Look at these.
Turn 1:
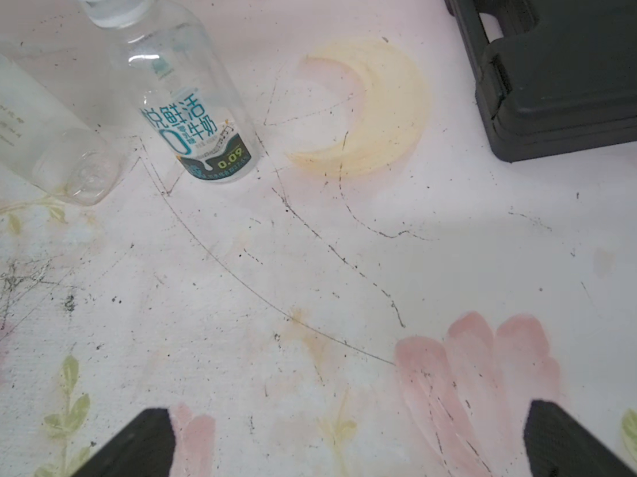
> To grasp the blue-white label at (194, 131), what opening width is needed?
Around 4.6cm across.
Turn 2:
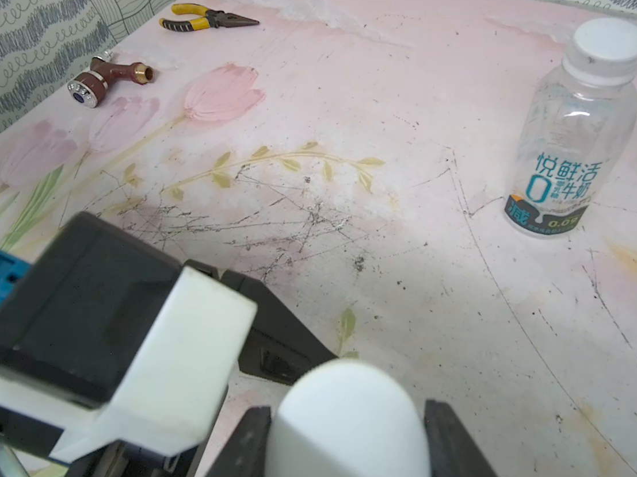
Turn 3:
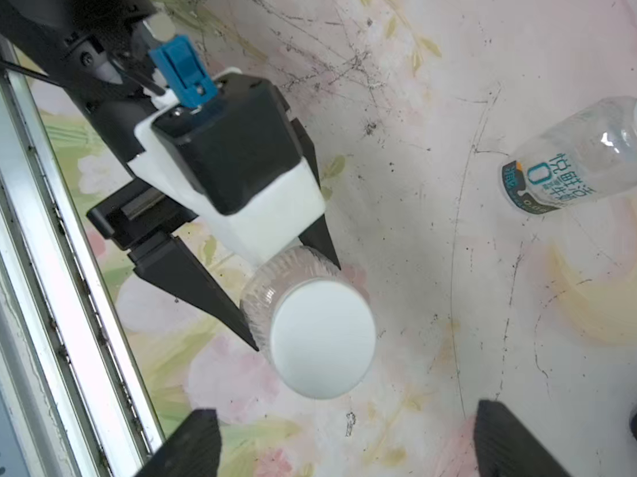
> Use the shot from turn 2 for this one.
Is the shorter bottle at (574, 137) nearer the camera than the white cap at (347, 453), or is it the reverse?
The white cap is nearer.
